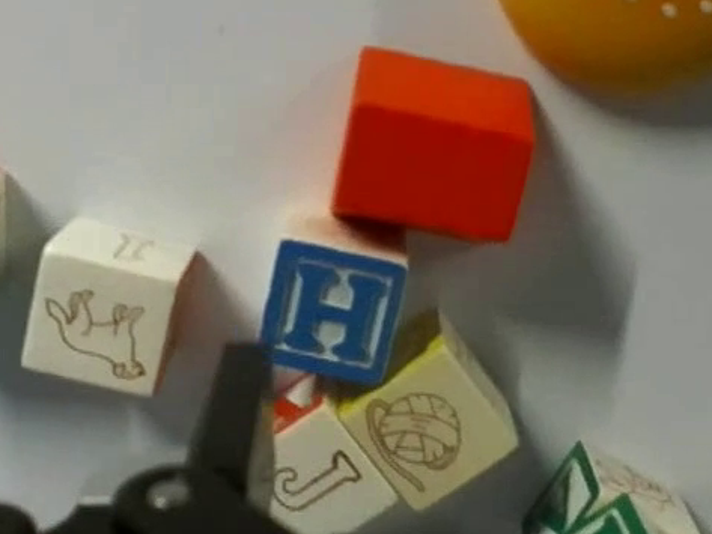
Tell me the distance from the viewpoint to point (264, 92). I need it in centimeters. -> roughly 25.9 centimeters
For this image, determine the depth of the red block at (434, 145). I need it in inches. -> roughly 9.0 inches
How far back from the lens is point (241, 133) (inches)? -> roughly 10.3 inches
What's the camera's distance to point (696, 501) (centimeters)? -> roughly 28.6 centimeters
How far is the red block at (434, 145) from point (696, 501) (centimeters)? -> roughly 12.6 centimeters
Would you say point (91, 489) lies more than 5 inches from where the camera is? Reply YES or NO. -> YES
